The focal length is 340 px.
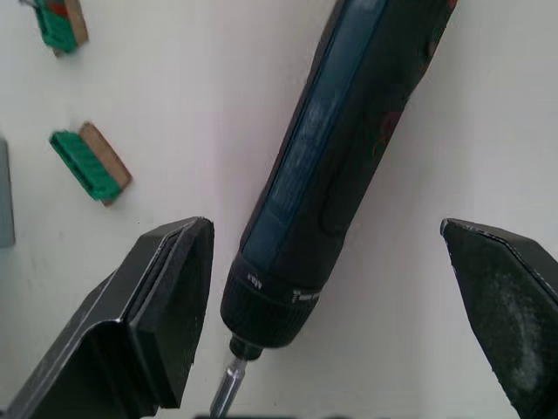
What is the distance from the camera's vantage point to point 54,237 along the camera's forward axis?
0.220 m

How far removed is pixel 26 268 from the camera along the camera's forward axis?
233mm

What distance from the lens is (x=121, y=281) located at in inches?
2.51

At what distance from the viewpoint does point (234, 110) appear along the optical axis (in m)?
0.166

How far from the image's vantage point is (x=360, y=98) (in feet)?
0.348

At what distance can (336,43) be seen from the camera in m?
0.109

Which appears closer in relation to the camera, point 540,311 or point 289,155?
point 540,311

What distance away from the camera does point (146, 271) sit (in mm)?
66

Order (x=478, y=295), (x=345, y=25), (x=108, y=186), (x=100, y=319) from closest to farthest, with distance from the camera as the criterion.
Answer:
(x=100, y=319), (x=478, y=295), (x=345, y=25), (x=108, y=186)

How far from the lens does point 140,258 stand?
0.069m

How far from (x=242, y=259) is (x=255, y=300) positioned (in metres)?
0.016

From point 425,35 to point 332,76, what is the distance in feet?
0.103

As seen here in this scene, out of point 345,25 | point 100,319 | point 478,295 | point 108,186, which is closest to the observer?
point 100,319

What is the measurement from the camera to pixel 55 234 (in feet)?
0.721

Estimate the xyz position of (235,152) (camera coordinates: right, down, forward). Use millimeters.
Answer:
(-23, -27, 169)

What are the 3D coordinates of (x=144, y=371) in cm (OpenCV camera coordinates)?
(-2.5, 2.9, 6.1)

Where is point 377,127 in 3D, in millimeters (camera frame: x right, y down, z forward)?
(31, -26, 111)

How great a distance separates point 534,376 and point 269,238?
3.11 inches

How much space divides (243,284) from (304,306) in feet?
0.082

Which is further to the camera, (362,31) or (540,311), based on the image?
(362,31)

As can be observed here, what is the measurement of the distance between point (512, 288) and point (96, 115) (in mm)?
215

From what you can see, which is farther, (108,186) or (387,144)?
(108,186)

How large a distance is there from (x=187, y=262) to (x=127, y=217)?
0.141 metres
